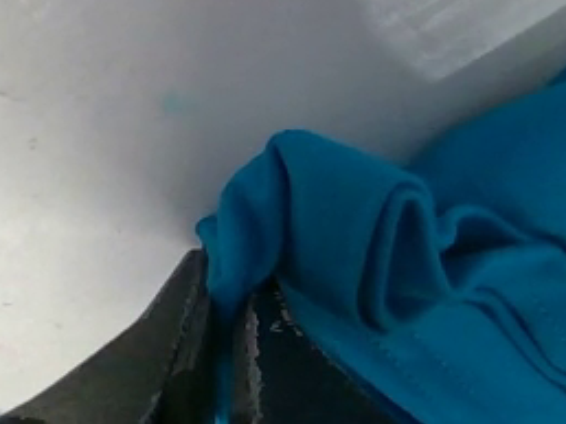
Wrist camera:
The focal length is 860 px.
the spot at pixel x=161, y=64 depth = 13 centimeters
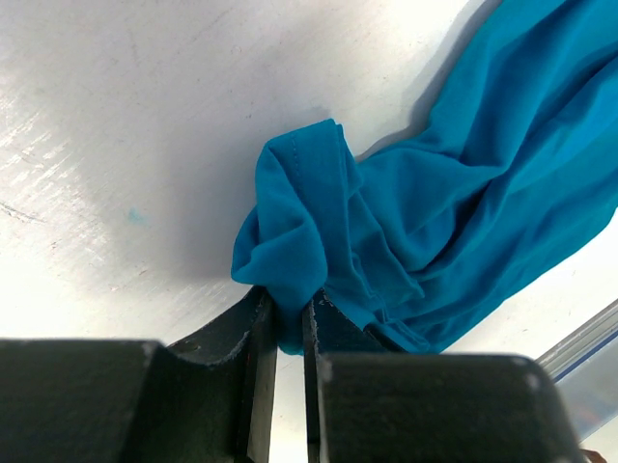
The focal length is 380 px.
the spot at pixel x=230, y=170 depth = 12 centimeters
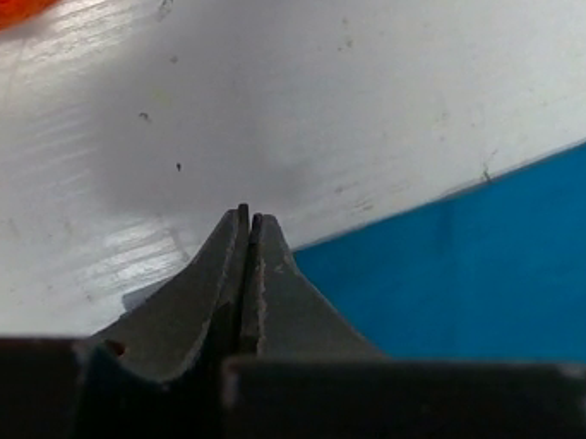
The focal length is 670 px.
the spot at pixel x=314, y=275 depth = 19 centimeters
